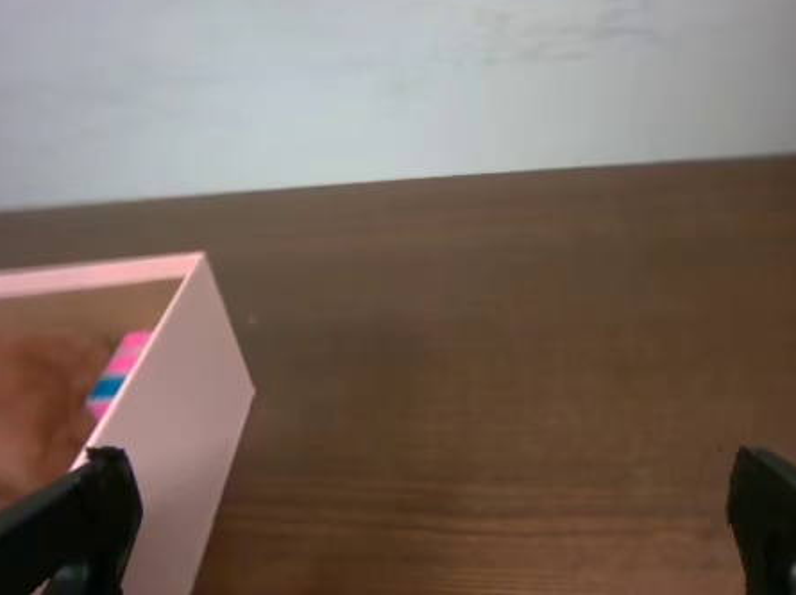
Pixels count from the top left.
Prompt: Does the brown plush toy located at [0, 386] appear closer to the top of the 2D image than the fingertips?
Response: Yes.

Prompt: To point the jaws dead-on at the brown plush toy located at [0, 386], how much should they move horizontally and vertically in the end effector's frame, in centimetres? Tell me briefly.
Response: Move 21.2 cm left and 10.2 cm down.

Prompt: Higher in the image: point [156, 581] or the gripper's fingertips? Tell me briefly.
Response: The gripper's fingertips are higher in the image.

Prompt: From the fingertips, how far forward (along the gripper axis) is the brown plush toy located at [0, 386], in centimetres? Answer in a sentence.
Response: Measured along the approach axis, the fingertips are short of the brown plush toy located at [0, 386] by 16.6 cm.

